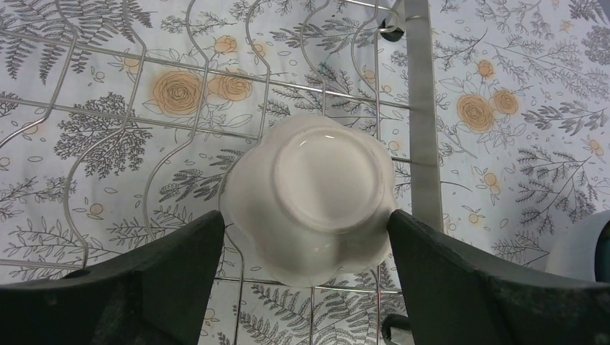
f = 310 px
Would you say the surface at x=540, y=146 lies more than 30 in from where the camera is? No
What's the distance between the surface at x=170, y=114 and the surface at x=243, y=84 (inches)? 2.4
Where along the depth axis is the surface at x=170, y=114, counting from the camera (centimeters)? 22.9
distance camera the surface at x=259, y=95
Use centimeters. 24.9
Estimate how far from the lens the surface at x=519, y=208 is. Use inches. 10.7
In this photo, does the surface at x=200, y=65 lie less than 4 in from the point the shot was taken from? No
